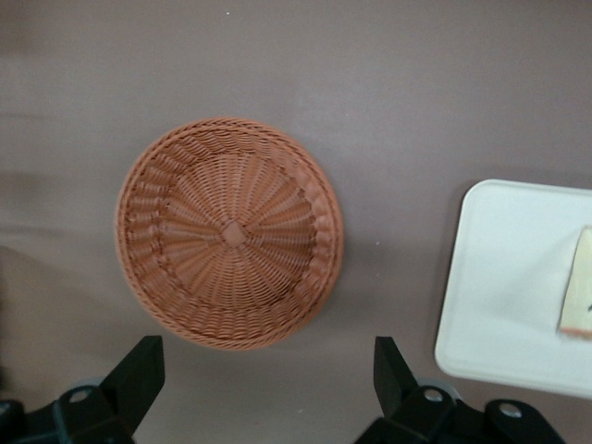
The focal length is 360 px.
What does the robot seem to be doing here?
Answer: It seems to be hovering with its gripper open over a table, perhaps about to move something, though it isn't holding anything yet.
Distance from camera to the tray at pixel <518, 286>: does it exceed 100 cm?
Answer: no
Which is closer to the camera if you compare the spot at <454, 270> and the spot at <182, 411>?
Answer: It looks like the spot at <454, 270> is nearer.
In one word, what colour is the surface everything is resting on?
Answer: Grey
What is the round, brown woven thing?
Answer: A wicker basket
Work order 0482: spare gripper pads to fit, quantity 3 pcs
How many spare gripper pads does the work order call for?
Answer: The work order calls for 3 pcs of spare gripper pads.
